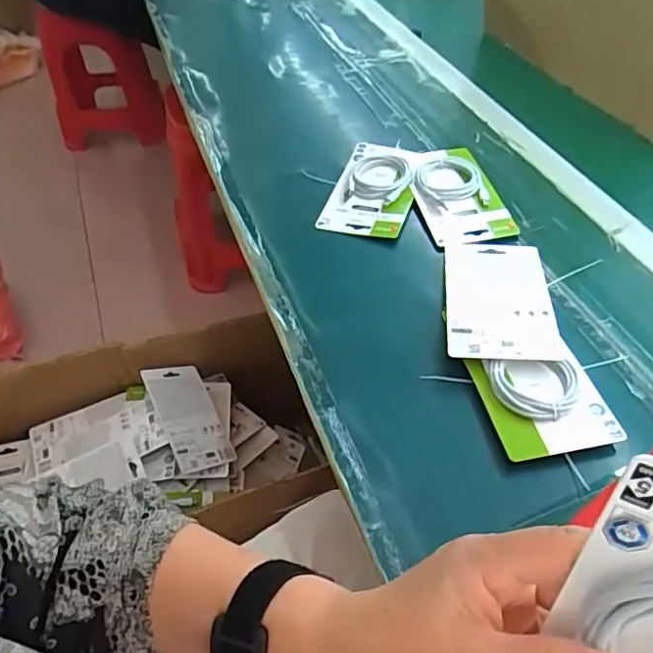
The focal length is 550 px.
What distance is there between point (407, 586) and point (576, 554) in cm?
7.1

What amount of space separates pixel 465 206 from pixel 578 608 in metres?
0.522

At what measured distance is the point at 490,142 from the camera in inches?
31.00

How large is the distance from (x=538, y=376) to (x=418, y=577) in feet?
0.971

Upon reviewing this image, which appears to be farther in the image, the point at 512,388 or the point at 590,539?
the point at 512,388

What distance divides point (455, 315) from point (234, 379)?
54.9 cm

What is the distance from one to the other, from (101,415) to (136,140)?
5.012ft

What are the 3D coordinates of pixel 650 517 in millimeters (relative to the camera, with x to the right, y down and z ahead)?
(114, 67, 186)

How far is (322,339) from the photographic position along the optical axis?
1.768 feet

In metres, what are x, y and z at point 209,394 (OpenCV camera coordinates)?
(-0.193, 0.114, 0.925)

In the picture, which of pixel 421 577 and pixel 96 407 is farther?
pixel 96 407

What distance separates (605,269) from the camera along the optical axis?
59.3cm

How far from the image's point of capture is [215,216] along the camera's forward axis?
5.895ft

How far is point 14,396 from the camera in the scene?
2.864ft

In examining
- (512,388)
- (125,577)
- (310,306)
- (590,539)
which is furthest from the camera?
(310,306)

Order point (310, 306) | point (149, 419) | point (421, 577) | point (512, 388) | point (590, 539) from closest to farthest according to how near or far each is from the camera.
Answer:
point (590, 539)
point (421, 577)
point (512, 388)
point (310, 306)
point (149, 419)

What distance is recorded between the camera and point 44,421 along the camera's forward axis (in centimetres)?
91.3

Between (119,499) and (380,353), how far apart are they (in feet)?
0.868

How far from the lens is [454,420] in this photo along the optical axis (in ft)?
1.539

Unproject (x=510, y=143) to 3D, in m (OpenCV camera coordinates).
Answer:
(0.261, -0.258, 0.774)

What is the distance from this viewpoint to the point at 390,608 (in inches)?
9.02

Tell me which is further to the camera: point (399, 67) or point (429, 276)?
point (399, 67)

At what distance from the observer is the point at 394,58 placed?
0.947 m
